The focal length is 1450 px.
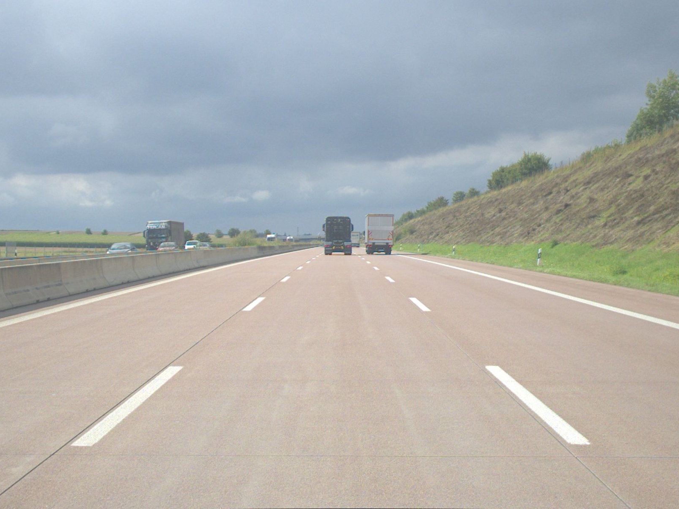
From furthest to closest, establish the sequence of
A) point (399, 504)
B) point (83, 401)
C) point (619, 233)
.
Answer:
point (619, 233) → point (83, 401) → point (399, 504)

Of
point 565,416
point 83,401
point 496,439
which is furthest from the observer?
point 83,401

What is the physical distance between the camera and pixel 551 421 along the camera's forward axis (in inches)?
462

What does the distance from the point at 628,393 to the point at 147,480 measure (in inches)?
249

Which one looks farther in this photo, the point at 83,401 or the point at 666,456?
the point at 83,401

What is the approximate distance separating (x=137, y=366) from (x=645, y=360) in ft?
20.1

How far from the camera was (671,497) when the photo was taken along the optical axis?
855 cm

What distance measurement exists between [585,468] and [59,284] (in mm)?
24149

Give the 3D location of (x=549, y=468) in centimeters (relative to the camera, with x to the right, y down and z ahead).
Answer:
(137, 138, 949)

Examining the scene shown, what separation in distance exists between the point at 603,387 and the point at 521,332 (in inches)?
310

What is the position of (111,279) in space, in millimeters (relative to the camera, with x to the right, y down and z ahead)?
(-6146, 679, 39298)

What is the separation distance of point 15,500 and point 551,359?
33.9 feet

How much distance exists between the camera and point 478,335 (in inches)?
845

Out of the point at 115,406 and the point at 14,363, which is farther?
the point at 14,363

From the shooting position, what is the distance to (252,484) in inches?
349

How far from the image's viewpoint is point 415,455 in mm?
10015

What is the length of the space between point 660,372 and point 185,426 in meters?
6.79

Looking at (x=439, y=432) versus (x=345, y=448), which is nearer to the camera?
(x=345, y=448)

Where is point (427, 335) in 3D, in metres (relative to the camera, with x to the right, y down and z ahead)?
(1.30, 1.19, 21.45)

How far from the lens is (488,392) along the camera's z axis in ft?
45.5

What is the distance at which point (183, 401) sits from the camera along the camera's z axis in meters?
13.1

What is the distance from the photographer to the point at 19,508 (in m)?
8.09

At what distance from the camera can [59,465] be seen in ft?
30.9
